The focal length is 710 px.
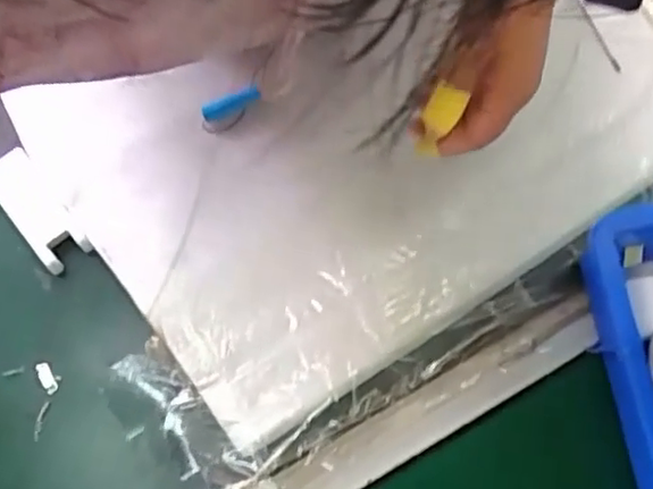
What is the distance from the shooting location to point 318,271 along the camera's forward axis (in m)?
0.56

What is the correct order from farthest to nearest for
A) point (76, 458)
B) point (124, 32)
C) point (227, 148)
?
point (227, 148)
point (76, 458)
point (124, 32)

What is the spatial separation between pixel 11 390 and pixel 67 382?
0.04m

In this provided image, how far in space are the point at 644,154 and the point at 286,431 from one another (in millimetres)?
373

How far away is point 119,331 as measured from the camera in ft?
1.80

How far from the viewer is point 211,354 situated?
0.54 m

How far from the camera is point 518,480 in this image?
0.59 meters

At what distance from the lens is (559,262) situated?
0.57 m

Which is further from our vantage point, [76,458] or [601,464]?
[601,464]

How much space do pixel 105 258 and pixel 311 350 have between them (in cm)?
17.6

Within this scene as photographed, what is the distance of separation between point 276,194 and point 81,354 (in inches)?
7.79

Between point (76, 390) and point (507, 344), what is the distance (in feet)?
1.09

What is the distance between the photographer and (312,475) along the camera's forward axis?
0.53 meters

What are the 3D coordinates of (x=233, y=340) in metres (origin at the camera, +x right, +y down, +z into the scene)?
(-0.072, 0.074, 0.543)

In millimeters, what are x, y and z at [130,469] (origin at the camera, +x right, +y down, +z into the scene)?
(-146, 167, 526)

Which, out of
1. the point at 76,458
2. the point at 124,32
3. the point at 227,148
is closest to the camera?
the point at 124,32

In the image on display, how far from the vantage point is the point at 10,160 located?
0.56 metres

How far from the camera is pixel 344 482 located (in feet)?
1.73

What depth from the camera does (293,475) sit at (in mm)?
524

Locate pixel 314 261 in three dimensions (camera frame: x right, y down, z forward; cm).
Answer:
(-1.0, 1.4, 56.7)

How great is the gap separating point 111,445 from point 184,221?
0.584ft

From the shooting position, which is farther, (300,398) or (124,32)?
(300,398)
